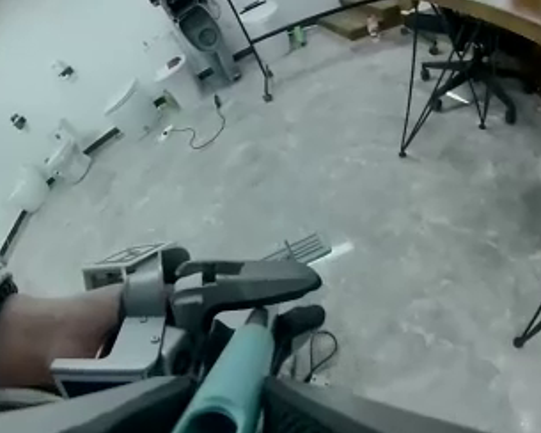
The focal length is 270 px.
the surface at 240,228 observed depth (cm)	127
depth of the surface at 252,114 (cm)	197
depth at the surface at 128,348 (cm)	13
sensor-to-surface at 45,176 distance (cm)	332
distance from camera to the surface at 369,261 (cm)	94
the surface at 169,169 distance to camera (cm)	195
